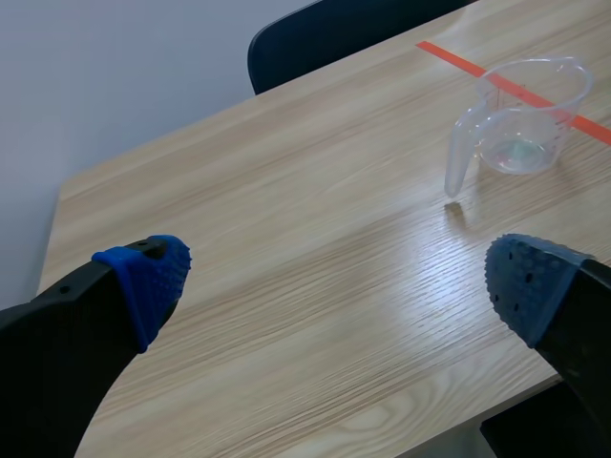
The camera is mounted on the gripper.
The surface at (464, 334) sits 30.5 centimeters from the camera.
In this image, the depth of the surface at (427, 75) is roughly 56.8 centimeters.
The surface at (264, 327) lies at a distance from the surface at (438, 339) of about 15.7 centimeters.
Comparing the surface at (264, 327) with the surface at (279, 120), the nearer to the camera is the surface at (264, 327).
